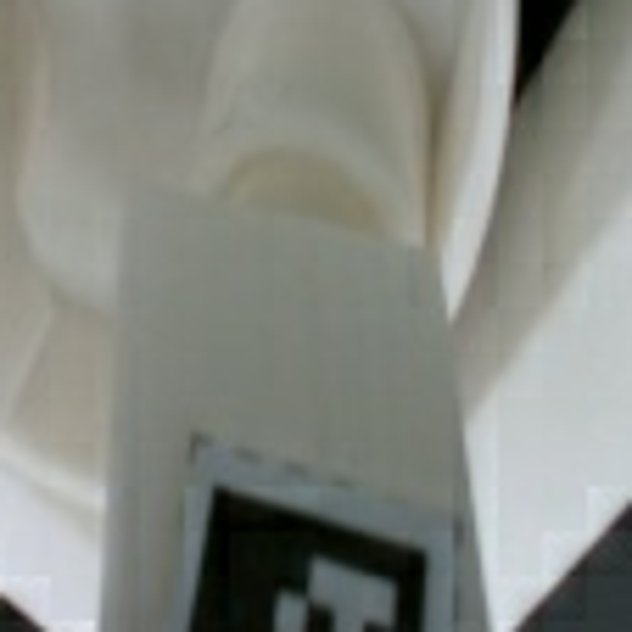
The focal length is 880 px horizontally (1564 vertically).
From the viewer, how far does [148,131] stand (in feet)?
0.448

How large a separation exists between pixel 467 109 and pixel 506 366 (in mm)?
20

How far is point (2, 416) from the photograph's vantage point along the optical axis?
0.378ft

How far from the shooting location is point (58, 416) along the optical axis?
0.471 feet

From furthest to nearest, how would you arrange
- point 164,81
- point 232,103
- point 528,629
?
point 528,629 → point 164,81 → point 232,103

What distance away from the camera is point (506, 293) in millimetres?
115

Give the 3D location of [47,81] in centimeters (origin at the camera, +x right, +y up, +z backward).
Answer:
(-4.1, 2.0, -13.3)

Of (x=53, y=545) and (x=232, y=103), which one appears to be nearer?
(x=232, y=103)

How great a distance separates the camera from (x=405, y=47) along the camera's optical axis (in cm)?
11.6

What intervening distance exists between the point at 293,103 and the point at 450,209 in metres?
0.025

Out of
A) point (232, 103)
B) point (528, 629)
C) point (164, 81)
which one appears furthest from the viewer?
point (528, 629)

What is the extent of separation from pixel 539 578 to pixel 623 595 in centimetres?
5.2

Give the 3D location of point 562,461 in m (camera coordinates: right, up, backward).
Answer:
(0.032, -0.011, -0.120)

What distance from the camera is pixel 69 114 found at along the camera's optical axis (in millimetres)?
137

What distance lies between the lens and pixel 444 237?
112 millimetres

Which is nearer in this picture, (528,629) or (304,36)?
(304,36)

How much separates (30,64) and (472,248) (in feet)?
0.214

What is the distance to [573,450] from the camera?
119 millimetres

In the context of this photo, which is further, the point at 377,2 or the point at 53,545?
the point at 53,545

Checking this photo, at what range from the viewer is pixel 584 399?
115mm

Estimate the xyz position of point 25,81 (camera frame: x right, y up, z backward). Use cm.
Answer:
(-4.2, 1.9, -12.5)
